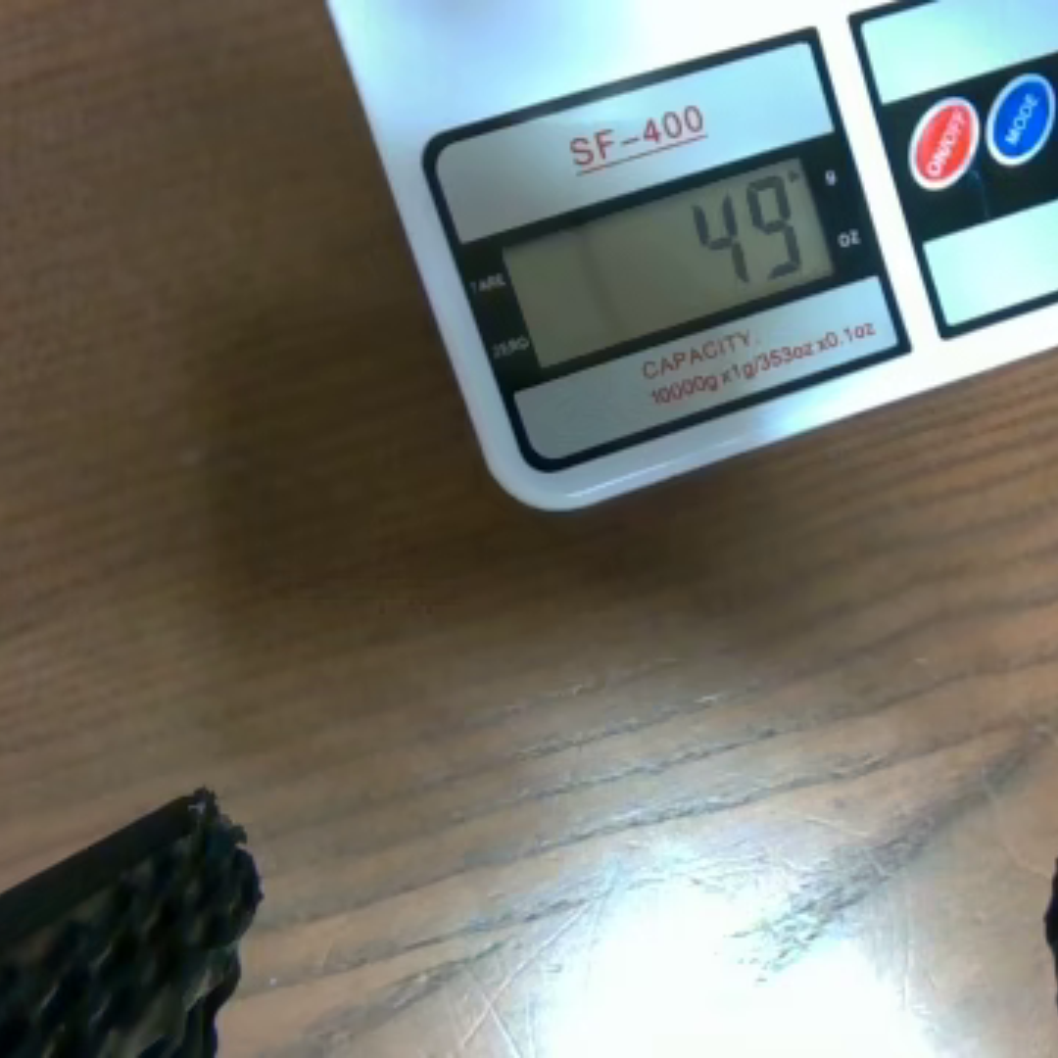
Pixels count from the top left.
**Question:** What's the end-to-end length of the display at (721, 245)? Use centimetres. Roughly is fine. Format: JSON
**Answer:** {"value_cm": 5}

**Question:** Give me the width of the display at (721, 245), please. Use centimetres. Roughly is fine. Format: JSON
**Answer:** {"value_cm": 2}

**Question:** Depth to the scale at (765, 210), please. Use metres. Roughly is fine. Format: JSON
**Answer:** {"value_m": 0.15}

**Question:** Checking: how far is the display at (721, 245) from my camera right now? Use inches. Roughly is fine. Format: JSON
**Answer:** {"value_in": 6}

